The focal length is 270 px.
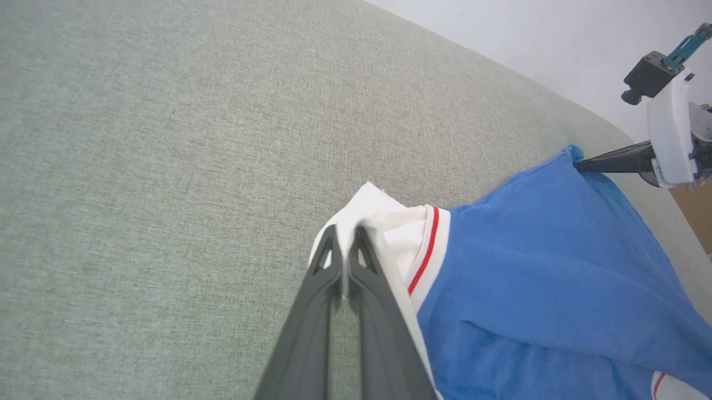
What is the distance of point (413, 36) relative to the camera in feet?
1.061

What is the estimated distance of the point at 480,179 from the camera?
237 mm

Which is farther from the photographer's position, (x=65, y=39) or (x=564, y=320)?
(x=564, y=320)

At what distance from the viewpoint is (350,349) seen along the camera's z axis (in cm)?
15.5

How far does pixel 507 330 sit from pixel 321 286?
0.177m

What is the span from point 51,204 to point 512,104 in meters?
0.418

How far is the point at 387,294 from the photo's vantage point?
7.4 cm

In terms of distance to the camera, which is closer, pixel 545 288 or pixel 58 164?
pixel 58 164

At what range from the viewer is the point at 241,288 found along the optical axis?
5.73 inches

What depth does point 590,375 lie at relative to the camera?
204 millimetres

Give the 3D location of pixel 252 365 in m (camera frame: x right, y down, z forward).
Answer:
(-0.053, 0.079, 0.139)

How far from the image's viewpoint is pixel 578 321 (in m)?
0.210

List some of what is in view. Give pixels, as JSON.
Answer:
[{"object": "white sleeve", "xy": [384, 222]}]

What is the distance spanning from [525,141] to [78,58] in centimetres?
38.4

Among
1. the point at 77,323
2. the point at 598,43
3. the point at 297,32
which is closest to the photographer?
the point at 77,323

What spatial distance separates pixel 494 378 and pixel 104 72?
1.048ft

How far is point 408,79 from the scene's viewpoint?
263mm

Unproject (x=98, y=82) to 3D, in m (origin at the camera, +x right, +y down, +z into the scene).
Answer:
(-0.155, -0.079, 0.156)
